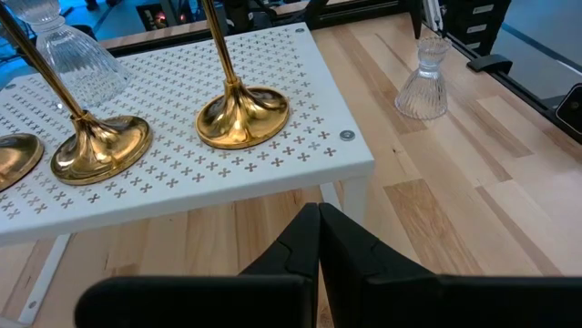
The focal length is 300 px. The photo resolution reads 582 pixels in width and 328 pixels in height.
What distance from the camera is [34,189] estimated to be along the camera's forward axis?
0.646 ft

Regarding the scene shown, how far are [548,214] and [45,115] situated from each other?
0.492 meters

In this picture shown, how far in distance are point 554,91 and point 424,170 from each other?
1972mm

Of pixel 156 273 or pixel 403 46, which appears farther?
pixel 403 46

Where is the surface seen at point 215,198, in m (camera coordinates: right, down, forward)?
(-0.046, 0.021, 0.180)

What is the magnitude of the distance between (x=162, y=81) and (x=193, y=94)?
5.0cm

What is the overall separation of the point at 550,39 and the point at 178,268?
9.348ft

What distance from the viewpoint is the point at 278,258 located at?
0.212 feet

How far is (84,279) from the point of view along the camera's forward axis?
12.22 inches

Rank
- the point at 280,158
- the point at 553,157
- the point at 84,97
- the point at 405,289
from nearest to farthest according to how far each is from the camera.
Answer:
the point at 405,289
the point at 280,158
the point at 84,97
the point at 553,157

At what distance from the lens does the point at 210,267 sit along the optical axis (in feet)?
0.992

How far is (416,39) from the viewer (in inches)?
24.19

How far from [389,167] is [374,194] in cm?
5.0

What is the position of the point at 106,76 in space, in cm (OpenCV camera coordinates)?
(-17.9, -8.4, 28.4)

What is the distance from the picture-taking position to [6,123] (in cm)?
26.1

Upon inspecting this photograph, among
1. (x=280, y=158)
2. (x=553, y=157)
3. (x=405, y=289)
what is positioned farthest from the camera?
(x=553, y=157)

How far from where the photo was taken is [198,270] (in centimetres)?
30.2

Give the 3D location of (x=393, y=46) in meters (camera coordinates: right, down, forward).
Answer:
(0.212, -0.243, 0.604)

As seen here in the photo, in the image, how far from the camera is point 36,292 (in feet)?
0.994

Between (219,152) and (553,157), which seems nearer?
(219,152)

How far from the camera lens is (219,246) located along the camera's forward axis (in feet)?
1.048

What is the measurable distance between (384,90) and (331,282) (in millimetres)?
467

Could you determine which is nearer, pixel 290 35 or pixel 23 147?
pixel 23 147
